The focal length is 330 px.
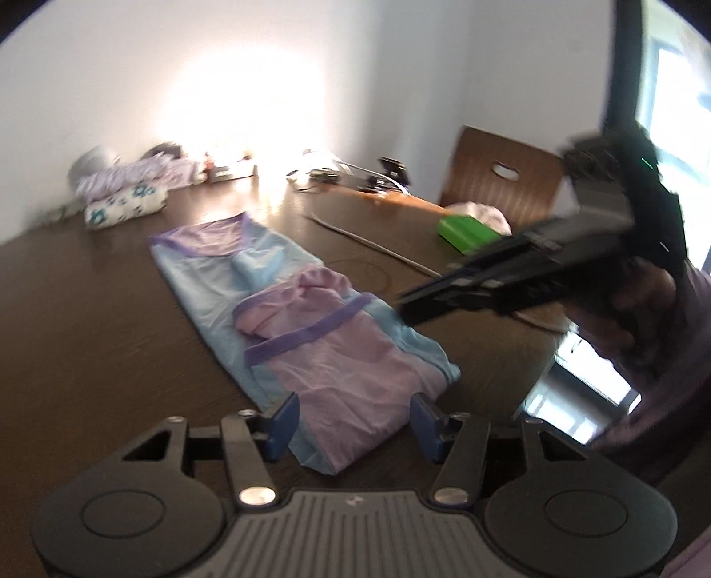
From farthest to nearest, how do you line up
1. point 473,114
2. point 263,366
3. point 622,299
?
point 473,114 → point 263,366 → point 622,299

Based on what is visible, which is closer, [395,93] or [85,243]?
[85,243]

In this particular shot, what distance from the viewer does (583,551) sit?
0.037 meters

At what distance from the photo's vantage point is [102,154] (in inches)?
17.27

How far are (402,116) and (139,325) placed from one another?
3.489ft

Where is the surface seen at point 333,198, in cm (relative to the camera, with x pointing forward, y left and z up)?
(56.5, 4.1, 22.0)

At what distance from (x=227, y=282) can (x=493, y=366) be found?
0.245 m

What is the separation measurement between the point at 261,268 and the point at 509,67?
127.8 cm

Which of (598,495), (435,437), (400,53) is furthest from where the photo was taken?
(400,53)

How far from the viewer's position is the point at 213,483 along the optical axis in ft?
0.480

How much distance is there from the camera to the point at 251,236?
387 millimetres

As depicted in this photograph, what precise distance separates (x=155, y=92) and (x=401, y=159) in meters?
0.832

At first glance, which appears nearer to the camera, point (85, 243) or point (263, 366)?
point (263, 366)

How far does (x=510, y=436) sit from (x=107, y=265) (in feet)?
1.399

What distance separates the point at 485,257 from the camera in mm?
208

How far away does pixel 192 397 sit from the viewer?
0.628 feet

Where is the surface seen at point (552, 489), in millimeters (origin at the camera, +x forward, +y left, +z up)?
(56, -42, -36)

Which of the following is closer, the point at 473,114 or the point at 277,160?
the point at 277,160

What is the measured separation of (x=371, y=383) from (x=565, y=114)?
1.252 meters

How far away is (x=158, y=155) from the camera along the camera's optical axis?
0.411m

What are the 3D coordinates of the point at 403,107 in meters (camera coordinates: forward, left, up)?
(0.942, -0.158, 0.720)

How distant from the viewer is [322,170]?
2.194 ft

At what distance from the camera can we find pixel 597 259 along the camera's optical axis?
0.409ft
